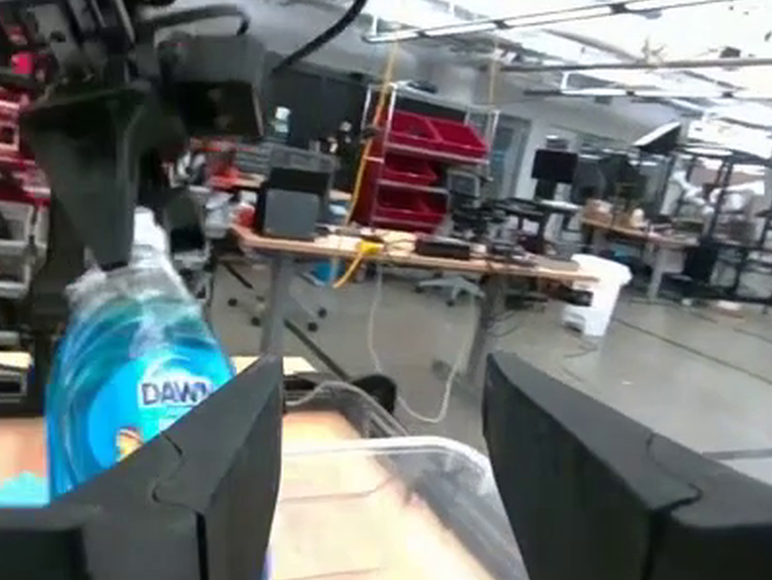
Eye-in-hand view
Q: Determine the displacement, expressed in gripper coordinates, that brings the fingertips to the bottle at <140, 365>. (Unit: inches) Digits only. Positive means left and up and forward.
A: [2.9, -2.1, 3.9]
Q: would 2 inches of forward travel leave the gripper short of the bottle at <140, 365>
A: yes
